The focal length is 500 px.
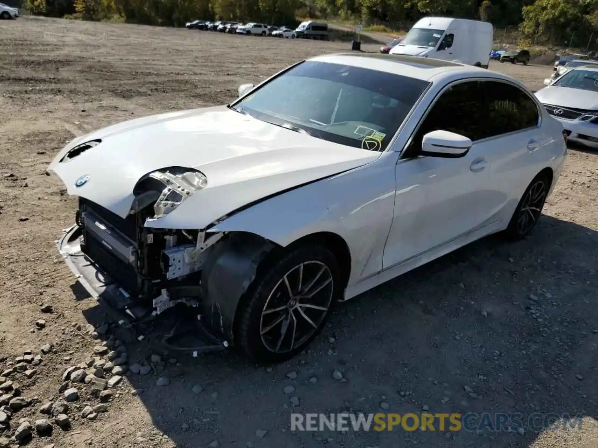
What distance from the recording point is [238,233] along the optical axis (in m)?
2.82

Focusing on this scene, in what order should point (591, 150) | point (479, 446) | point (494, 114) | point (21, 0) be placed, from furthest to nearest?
point (21, 0) → point (591, 150) → point (494, 114) → point (479, 446)

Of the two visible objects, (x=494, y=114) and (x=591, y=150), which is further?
(x=591, y=150)

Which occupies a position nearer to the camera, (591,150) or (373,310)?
(373,310)

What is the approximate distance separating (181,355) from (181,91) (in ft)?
33.5

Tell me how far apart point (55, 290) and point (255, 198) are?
6.35 ft

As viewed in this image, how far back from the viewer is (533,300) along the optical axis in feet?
13.7

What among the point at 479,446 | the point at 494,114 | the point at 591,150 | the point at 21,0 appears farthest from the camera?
the point at 21,0

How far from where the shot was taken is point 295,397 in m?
2.91

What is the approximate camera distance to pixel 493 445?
2.74m

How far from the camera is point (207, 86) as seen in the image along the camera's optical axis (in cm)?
1339

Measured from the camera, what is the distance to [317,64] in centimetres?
434

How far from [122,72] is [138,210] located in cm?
1335

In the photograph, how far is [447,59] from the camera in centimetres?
1778

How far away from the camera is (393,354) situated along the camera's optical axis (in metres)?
3.35

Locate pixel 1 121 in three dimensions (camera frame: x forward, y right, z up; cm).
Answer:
(803, -477, 165)

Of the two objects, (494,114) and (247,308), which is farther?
(494,114)

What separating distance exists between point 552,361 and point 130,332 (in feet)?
9.40

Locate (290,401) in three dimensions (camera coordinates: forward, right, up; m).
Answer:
(2.88, -0.05, -1.02)

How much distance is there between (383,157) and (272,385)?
1607 mm

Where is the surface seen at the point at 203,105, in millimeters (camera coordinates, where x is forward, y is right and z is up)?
(10945, -2080, 2601)

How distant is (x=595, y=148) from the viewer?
31.6 ft

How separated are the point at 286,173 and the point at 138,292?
1.11 metres
